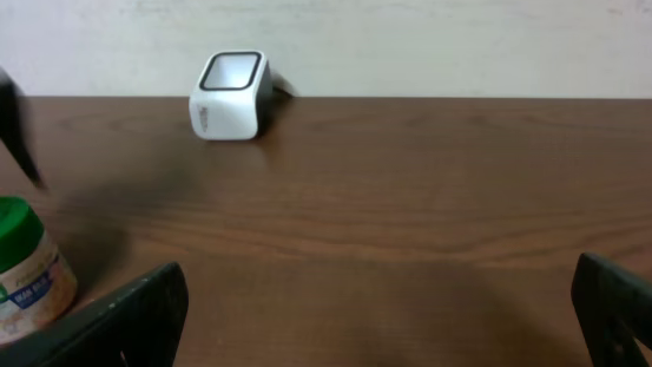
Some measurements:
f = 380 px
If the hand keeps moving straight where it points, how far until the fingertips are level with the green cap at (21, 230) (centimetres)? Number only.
13.2
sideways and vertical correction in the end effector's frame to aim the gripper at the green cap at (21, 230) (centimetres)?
left by 23.3, then down by 7.9
